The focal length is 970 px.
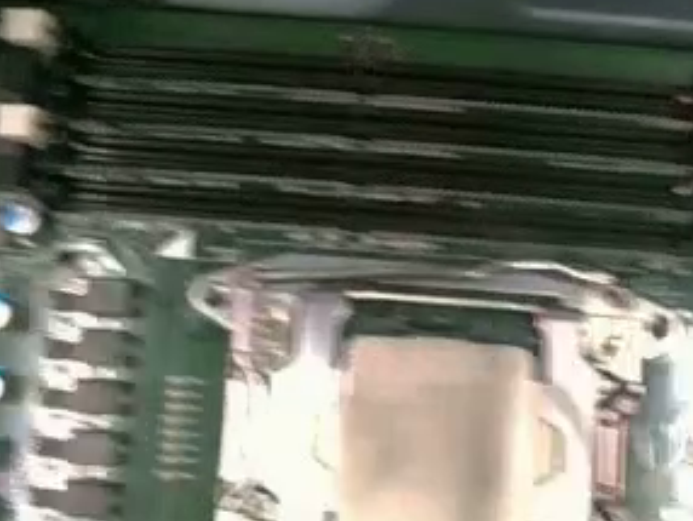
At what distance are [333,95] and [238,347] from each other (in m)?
0.058

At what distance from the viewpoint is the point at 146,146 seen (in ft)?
0.670

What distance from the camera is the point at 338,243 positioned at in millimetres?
205

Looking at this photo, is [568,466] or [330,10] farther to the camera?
[330,10]

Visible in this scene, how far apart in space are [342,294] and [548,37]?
7.4 centimetres

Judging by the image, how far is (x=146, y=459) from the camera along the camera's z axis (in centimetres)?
19.5

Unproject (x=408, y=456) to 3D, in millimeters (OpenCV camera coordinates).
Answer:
(12, 39, 190)

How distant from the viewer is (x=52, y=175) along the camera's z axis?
19.7cm

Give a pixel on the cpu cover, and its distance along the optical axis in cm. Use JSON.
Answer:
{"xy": [294, 447], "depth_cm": 19.1}

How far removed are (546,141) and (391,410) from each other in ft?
0.220

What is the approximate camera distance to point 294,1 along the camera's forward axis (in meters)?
0.213

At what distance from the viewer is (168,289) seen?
202mm

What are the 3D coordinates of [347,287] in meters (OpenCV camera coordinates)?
(0.000, 0.006, 0.199)

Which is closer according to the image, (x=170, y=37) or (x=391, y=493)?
(x=391, y=493)

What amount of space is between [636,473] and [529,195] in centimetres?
6.2

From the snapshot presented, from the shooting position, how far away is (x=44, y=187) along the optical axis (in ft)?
0.648

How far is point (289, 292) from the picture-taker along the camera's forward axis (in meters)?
0.198

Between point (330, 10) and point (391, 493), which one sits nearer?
point (391, 493)
